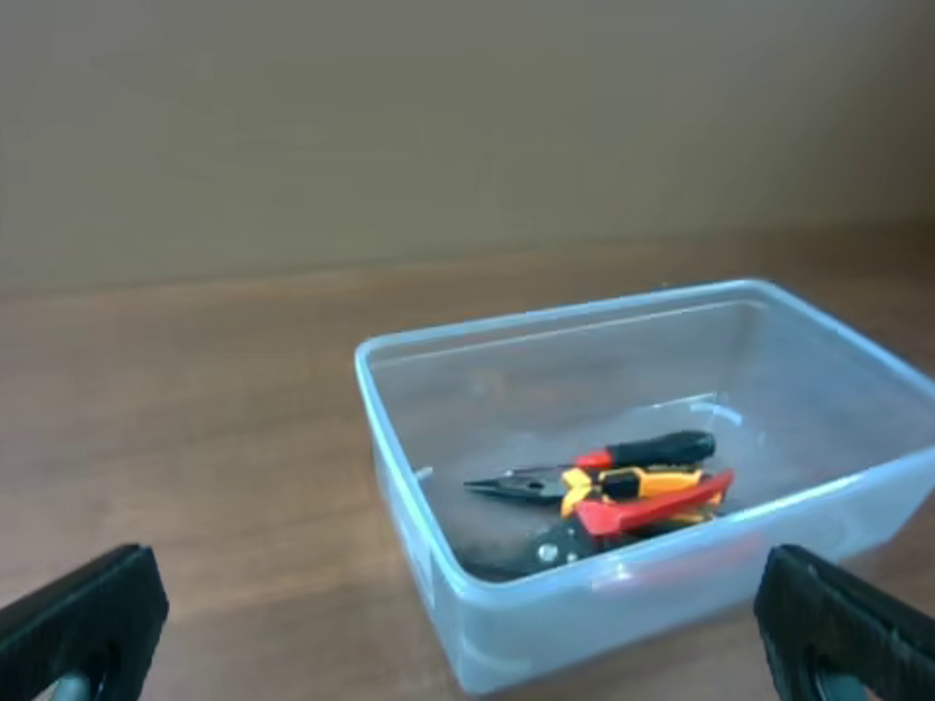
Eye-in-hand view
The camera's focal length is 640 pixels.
gripper pushed 50 centimetres where it points... still short of the container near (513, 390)?
[1] Yes [2] No
2
gripper to the container: go left or go right?
[1] right [2] left
1
